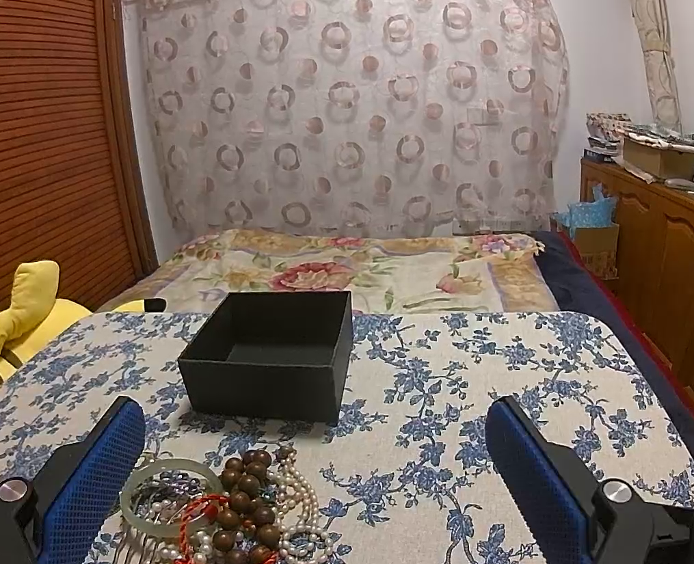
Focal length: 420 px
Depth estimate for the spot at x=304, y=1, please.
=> 1.85 m
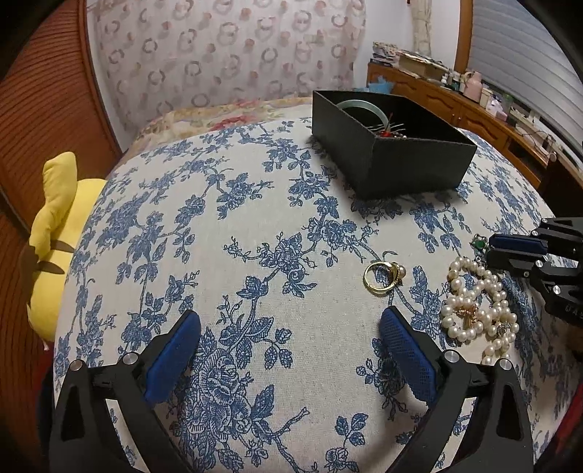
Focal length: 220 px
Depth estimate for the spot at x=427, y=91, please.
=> 1.10 m
